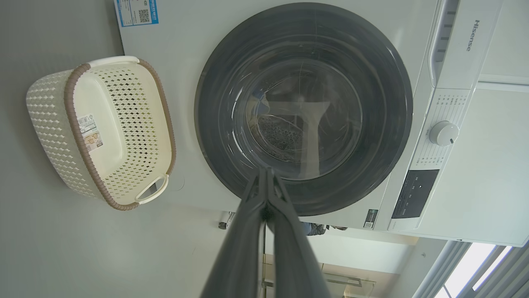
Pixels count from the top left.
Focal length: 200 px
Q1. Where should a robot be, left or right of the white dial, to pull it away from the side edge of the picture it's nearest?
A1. left

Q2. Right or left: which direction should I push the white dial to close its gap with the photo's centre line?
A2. left

